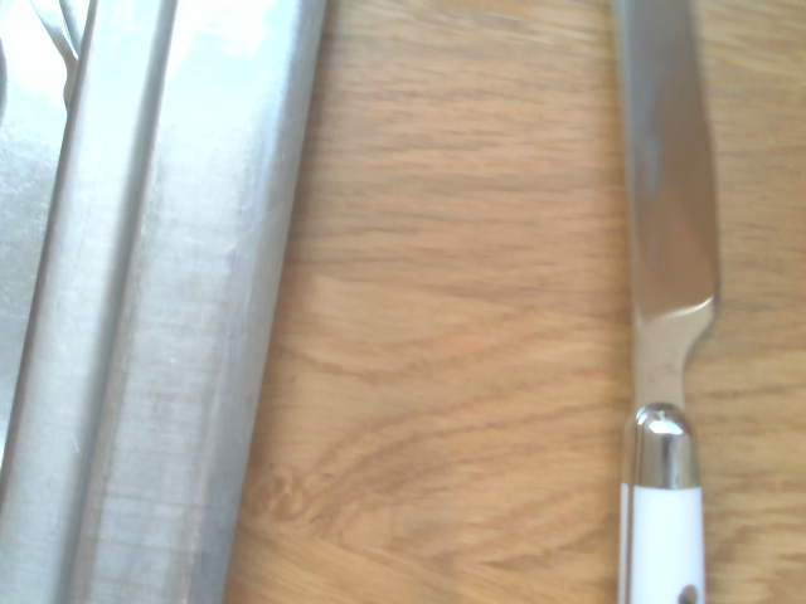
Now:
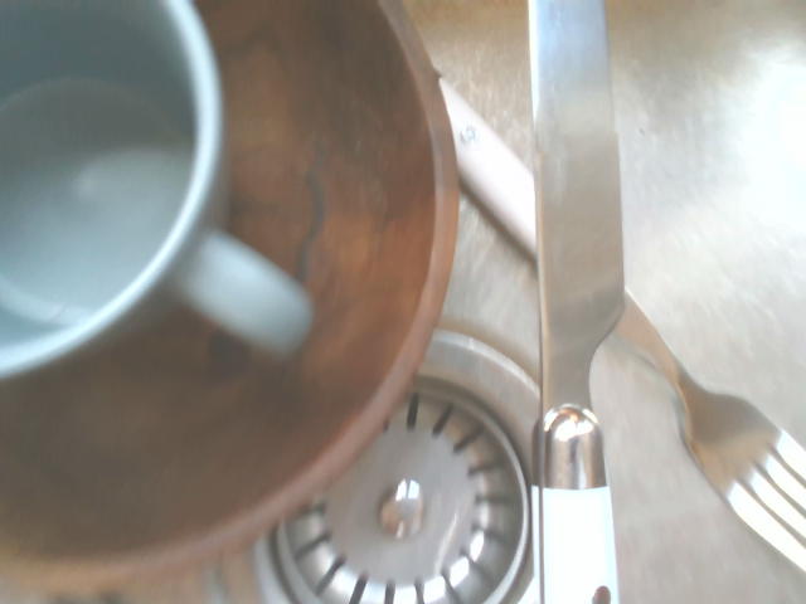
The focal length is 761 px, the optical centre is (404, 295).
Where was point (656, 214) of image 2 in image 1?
out of view
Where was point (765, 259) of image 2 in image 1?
out of view
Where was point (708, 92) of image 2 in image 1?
out of view
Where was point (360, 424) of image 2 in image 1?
out of view
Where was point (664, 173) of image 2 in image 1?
out of view
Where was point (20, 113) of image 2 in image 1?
out of view
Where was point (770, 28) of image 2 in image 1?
out of view
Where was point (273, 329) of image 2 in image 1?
out of view
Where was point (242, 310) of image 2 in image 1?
out of view
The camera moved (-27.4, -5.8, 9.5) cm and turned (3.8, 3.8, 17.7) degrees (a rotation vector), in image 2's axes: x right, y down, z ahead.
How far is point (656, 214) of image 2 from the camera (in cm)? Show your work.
In image 1: out of view, so can't triangulate
Depth by eye: about 24.9 cm
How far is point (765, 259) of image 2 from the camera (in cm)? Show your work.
In image 1: out of view, so can't triangulate
Depth by eye: about 24.9 cm
